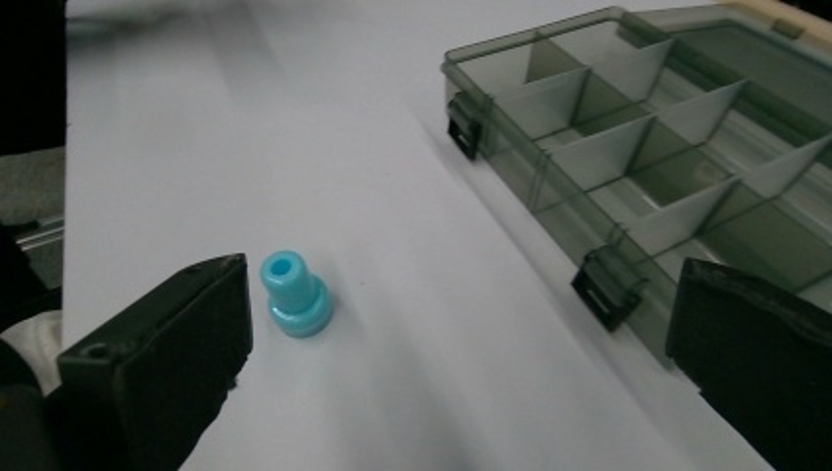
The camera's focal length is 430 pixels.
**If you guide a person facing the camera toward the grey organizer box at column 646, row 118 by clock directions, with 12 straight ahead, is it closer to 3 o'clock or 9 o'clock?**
9 o'clock

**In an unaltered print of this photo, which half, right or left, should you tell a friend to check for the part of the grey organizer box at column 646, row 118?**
right

